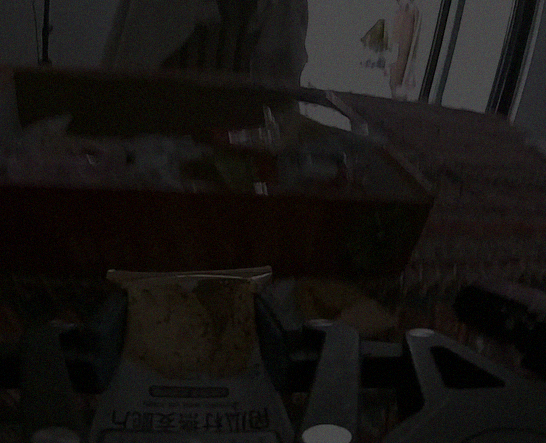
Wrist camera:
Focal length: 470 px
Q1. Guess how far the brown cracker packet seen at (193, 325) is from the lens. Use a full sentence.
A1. The estimated depth of the brown cracker packet seen at (193, 325) from the camera is 4.9 in.

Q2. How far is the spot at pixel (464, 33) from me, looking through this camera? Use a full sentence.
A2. The picture puts the spot at pixel (464, 33) at a depth of 95.6 in.

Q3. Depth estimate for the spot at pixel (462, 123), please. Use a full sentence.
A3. The range from the camera to the spot at pixel (462, 123) is 30.9 in.

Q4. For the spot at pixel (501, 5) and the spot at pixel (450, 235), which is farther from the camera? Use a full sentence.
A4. Depth comparison of the spot at pixel (501, 5) and the spot at pixel (450, 235): the farther is the spot at pixel (501, 5).

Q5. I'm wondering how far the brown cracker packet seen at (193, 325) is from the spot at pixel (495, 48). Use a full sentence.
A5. From the spot at pixel (495, 48) to the brown cracker packet seen at (193, 325) it is 119.4 in.

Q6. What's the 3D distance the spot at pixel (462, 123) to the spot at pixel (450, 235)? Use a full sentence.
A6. Taking depth into account, the spot at pixel (462, 123) and the spot at pixel (450, 235) are 17.6 in apart.

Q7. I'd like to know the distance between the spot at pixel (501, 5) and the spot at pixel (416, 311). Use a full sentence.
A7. The real-world distance between the spot at pixel (501, 5) and the spot at pixel (416, 311) is approximately 113.8 in.

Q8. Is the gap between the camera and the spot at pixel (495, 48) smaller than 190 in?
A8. yep

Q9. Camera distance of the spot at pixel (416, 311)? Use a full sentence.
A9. From the lens, the spot at pixel (416, 311) is about 12.4 in away.

